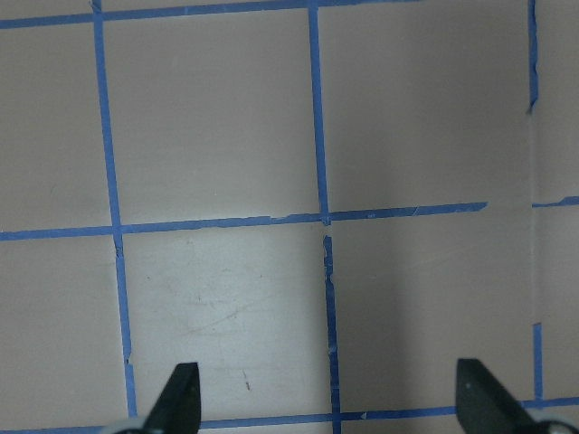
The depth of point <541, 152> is 18.6 inches.
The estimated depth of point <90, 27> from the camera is 17.9 inches.
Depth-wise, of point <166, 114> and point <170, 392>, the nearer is point <170, 392>.
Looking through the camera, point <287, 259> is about 19.1 inches away.
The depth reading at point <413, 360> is 19.6 inches.
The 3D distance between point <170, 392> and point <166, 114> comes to 15.6 inches.
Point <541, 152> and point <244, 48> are 13.7 inches apart.
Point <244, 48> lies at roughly 18.1 inches from the camera.
